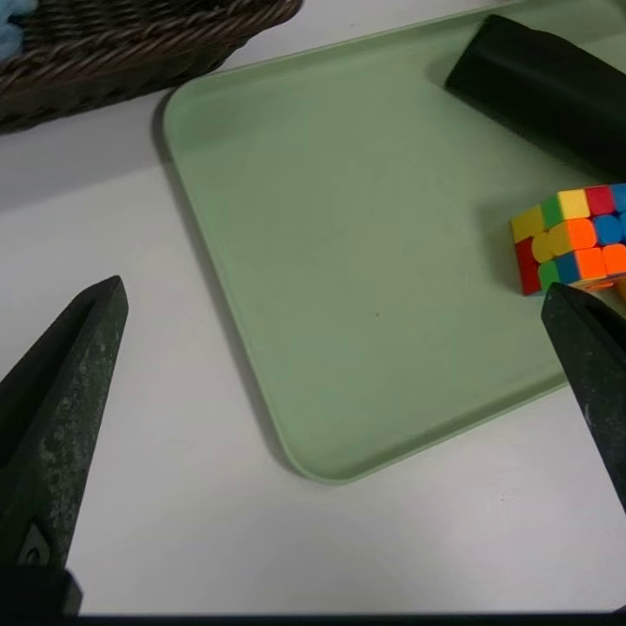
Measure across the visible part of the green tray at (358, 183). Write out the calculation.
Actual span: about 27.2 cm
Edges: (337, 45), (481, 421)
Apparent span = sqrt((481 - 337)^2 + (421 - 45)^2) = 403 px
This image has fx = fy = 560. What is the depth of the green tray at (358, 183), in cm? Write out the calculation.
Depth = focal length * actual span / apparent span = 560 * 27.2 / 403 = 37.8 cm
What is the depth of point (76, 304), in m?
0.109
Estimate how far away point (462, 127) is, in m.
0.396
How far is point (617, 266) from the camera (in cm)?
33.0
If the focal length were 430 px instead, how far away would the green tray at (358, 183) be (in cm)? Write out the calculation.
Depth = focal length * actual span / apparent span = 430 * 27.2 / 403 = 29.0 cm
